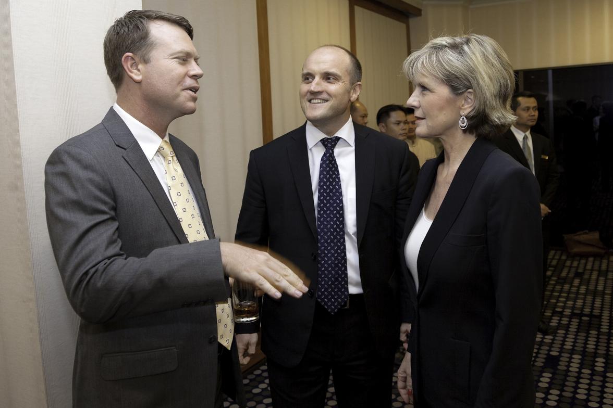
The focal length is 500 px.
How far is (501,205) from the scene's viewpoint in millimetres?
1339

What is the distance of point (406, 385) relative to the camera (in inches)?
71.6

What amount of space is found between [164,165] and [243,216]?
0.57 meters

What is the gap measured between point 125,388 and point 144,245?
377 millimetres

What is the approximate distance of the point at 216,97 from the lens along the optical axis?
140 inches

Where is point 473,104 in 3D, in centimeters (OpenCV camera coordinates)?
(51, -31, 155)

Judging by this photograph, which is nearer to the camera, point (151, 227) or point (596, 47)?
point (151, 227)

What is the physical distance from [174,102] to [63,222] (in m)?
0.50

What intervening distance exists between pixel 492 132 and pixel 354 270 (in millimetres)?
708

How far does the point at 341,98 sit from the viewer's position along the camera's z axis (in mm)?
1992

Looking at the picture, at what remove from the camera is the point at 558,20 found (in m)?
6.76

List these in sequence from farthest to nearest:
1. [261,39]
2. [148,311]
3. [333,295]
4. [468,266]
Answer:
[261,39] → [333,295] → [468,266] → [148,311]

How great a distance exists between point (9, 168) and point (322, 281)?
108 centimetres

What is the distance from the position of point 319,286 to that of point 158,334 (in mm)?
686

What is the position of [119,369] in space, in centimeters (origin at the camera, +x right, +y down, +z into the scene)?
(-49, 43, 131)

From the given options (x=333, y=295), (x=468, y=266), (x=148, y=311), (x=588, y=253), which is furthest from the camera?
(x=588, y=253)

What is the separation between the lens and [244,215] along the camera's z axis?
6.57 ft

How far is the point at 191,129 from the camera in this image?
3365 mm

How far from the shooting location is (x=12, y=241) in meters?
1.51

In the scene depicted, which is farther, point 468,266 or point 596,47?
point 596,47

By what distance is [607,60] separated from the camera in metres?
6.54

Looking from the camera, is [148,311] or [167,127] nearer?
[148,311]

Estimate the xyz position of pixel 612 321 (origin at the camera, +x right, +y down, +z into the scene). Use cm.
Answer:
(249, 95, 409)
